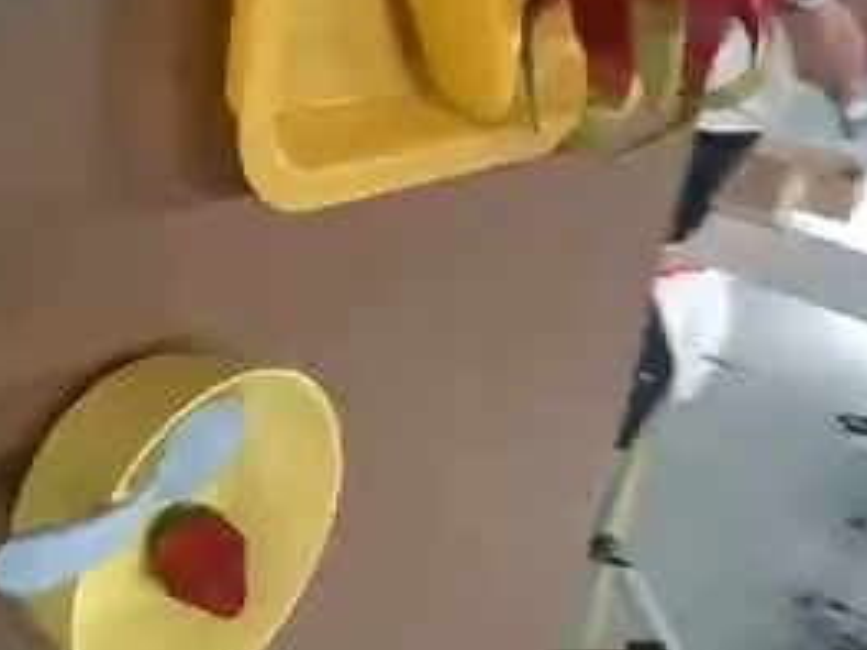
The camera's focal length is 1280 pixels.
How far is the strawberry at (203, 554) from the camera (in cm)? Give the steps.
True size ≈ 3.2 cm
Endpoints: (180, 602), (223, 516)
Size in the image = √((223 − 180)² + (602 − 516)²) = 96 px
Distance from the camera = focal length × true size ÷ size in the image = 1280 × 3.2 ÷ 96 = 42.7 cm
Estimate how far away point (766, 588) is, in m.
5.031
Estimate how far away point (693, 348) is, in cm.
279.3
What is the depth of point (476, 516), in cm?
65.1
